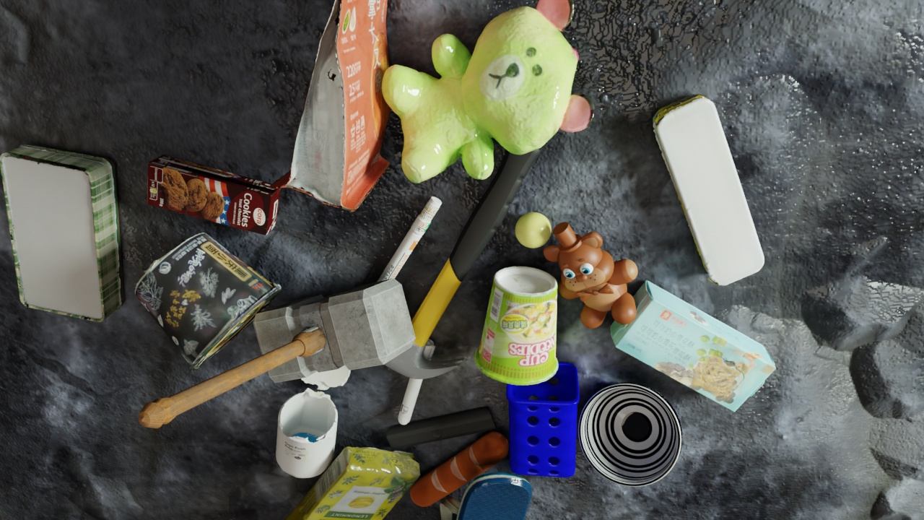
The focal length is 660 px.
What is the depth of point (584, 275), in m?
0.696
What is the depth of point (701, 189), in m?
0.680
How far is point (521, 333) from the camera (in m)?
0.701
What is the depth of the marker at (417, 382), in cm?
85.0
